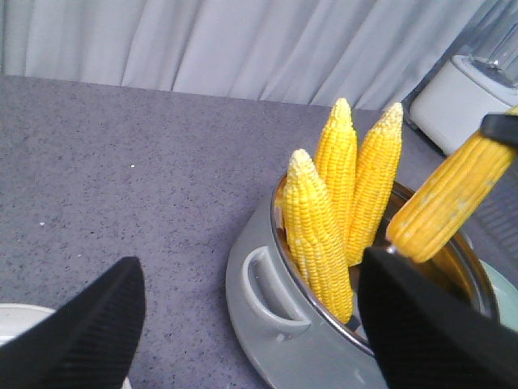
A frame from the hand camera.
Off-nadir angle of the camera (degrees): 50°
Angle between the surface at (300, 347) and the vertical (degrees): 3°
